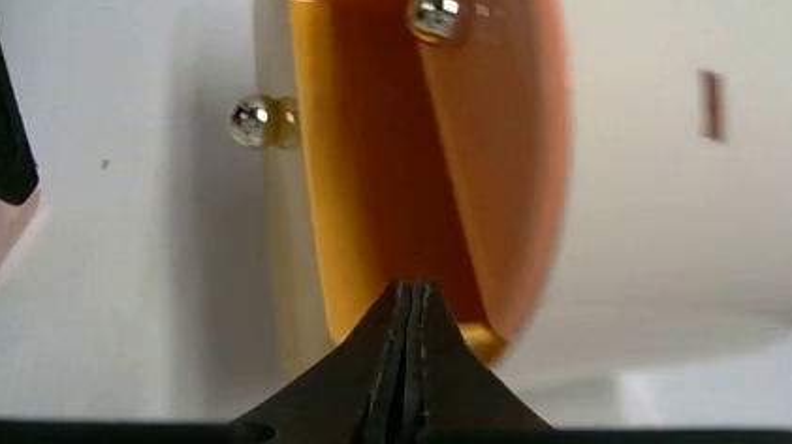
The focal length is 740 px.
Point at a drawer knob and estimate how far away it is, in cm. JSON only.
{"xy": [262, 121], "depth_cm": 29.4}
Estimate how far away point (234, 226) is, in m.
0.42
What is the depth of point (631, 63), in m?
0.23
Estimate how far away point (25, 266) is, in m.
0.38
